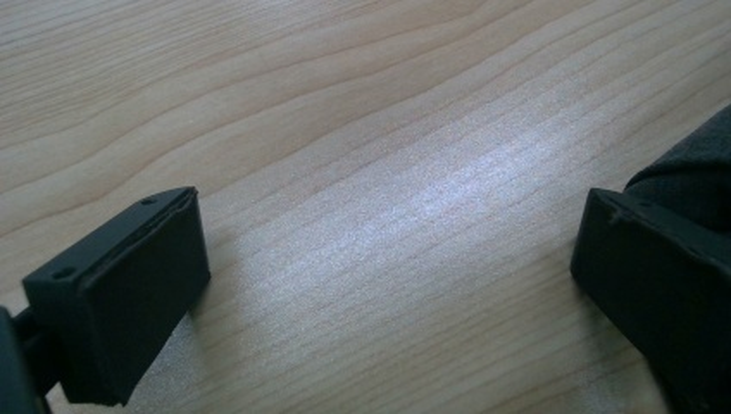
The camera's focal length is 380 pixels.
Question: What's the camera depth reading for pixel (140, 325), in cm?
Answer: 6.4

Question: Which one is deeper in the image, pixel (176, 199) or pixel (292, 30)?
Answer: pixel (292, 30)

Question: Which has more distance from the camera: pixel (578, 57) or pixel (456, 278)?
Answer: pixel (578, 57)

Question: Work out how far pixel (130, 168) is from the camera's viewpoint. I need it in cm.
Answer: 10.7

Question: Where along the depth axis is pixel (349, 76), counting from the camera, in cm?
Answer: 12.1

